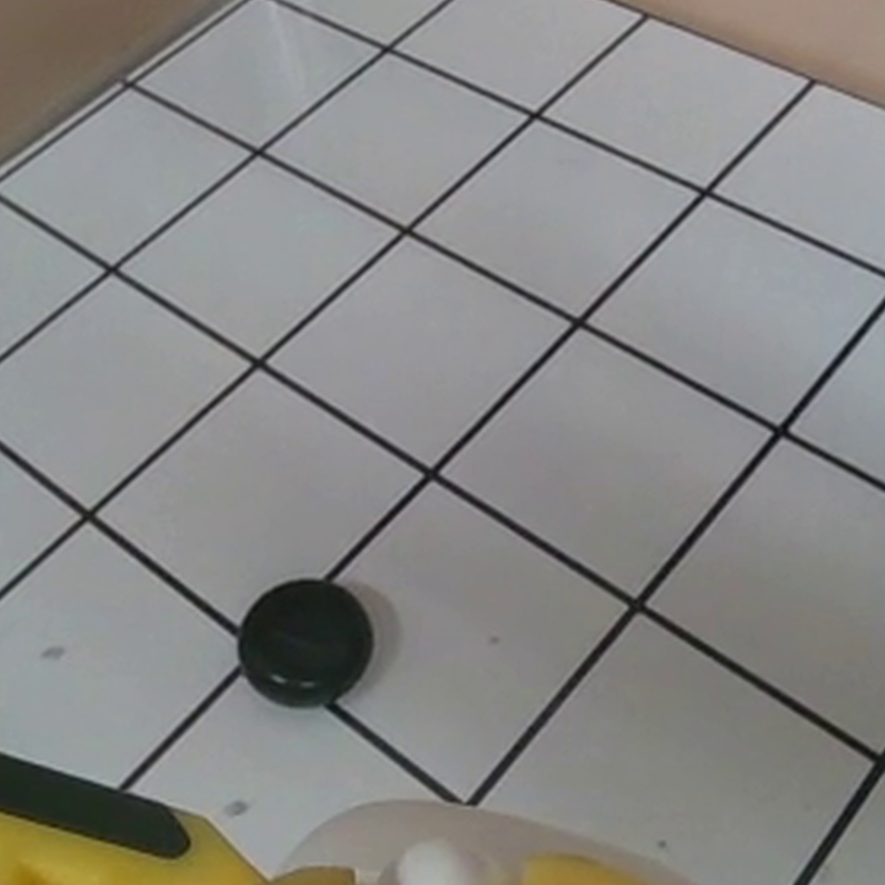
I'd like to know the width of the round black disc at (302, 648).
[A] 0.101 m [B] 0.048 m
B

